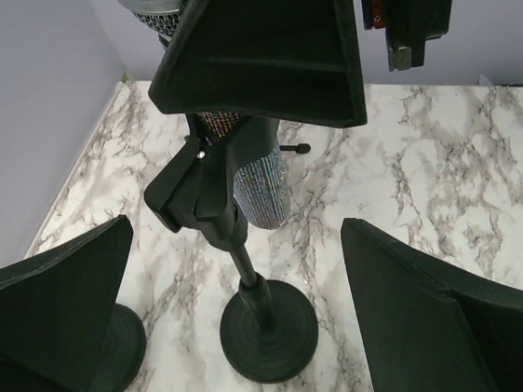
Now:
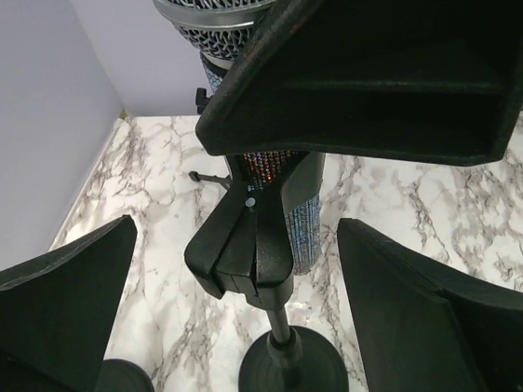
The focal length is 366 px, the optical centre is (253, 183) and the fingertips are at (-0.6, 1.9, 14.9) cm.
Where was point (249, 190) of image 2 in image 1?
[202, 145]
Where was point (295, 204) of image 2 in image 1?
[246, 159]
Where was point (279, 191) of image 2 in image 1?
[226, 146]
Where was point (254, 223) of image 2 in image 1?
[201, 171]
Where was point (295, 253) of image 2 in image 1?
[261, 206]
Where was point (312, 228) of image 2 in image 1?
[274, 186]
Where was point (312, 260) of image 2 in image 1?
[280, 216]
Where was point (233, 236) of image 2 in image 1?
[184, 181]
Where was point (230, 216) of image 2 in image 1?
[183, 165]
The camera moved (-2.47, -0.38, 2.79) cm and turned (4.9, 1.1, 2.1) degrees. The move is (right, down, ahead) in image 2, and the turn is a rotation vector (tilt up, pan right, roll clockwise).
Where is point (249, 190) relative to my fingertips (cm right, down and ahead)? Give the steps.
Same point in image 1: (202, 145)
Lens distortion: small
Without the rotation = (202, 145) rotated by (-4.9, -1.1, -2.1) degrees = (194, 178)
Disparity in x = 194 - 249 = -55 px
Pixels from centre = 194 - 253 = -59 px
Depth = (focal length * move right - pixels from centre * move ahead) / disparity = (366 * (-2.47) - (-59) * 2.79) / (-55) = (-904.02 - (-164.61)) / (-55) = -739.41 / (-55) = 13.4 cm
Right of the camera = (x - centre x) * depth / focal length = (249 - 253) * 13.4 / 366 = -0.1 cm
Down from the camera = (y - centre y) * depth / focal length = (190 - 183) * 13.4 / 366 = 0.3 cm
Offset = (right, down, depth) - fingertips = (-0.1, 0.3, 13.4) - (-0.6, 1.9, 14.9) = (0.5, -1.6, -1.5) cm
Between the fingers? no
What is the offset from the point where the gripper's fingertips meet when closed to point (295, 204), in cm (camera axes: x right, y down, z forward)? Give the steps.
Same point in image 1: (246, 159)
Lens distortion: small
Without the rotation = (246, 159) rotated by (-4.9, -1.1, -2.1) degrees = (239, 191)
Disparity in x = 239 - 295 = -56 px
Pixels from centre = 239 - 253 = -14 px
Depth = (focal length * move right - pixels from centre * move ahead) / disparity = (366 * (-2.47) - (-14) * 2.79) / (-56) = (-904.02 - (-39.06)) / (-56) = -864.96 / (-56) = 15.4 cm
Right of the camera = (x - centre x) * depth / focal length = (295 - 253) * 15.4 / 366 = 1.8 cm
Down from the camera = (y - centre y) * depth / focal length = (204 - 183) * 15.4 / 366 = 0.9 cm
Offset = (right, down, depth) - fingertips = (1.8, 0.9, 15.4) - (-0.6, 1.9, 14.9) = (2.4, -1.0, 0.5) cm
Between the fingers? maybe
